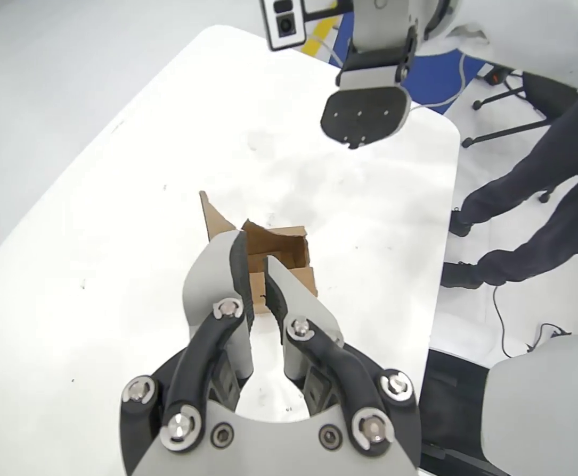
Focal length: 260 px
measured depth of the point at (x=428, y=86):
1176 mm
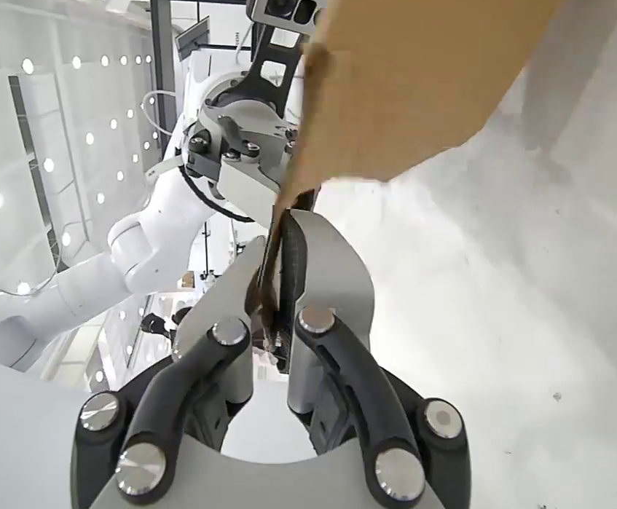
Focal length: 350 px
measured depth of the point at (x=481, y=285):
213 mm
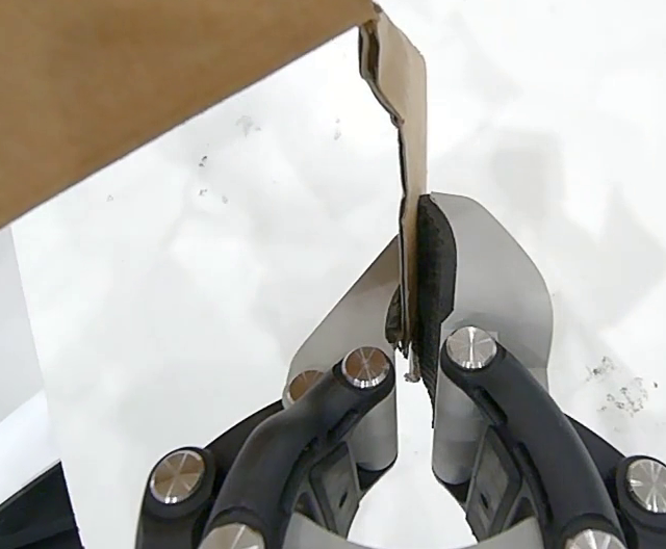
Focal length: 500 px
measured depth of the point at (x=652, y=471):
69 mm
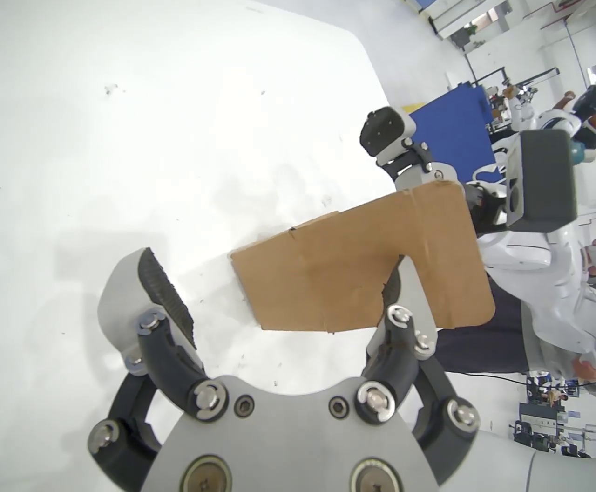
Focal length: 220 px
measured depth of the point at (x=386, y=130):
223 mm
